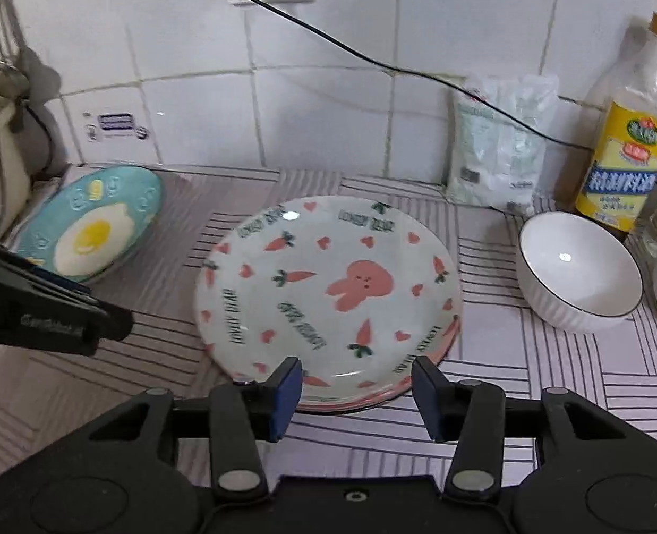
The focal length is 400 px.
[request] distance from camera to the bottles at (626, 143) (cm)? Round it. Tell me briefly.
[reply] Approximately 28 cm.
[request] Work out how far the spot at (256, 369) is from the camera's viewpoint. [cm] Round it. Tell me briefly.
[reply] Maybe 26 cm.
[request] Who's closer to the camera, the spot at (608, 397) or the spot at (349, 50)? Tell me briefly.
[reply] That would be the spot at (608, 397).
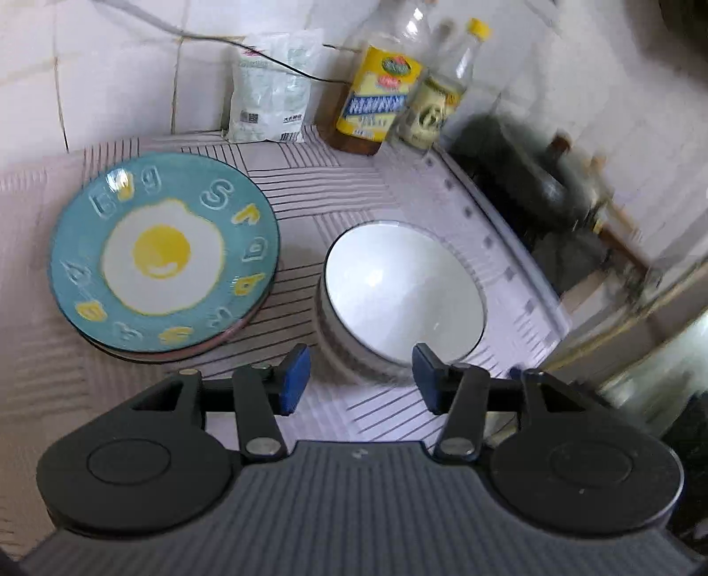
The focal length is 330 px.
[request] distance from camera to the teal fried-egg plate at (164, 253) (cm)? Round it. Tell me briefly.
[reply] Approximately 25 cm.
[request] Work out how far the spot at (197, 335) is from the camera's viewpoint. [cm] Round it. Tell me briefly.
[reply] Maybe 20 cm.
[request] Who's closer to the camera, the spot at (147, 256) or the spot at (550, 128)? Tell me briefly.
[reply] That would be the spot at (147, 256).
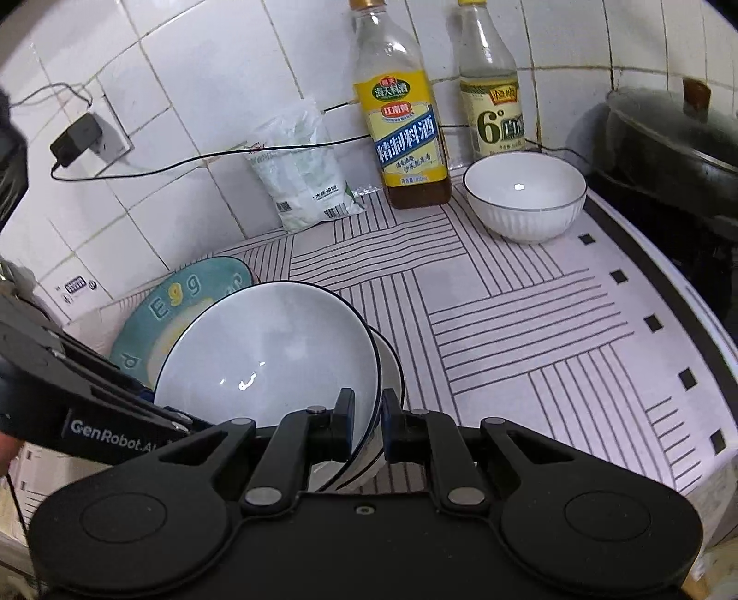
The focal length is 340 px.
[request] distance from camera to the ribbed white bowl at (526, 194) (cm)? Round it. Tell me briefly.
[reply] Approximately 31 cm.
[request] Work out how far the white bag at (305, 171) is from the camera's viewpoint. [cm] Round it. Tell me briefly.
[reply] Maybe 36 cm.
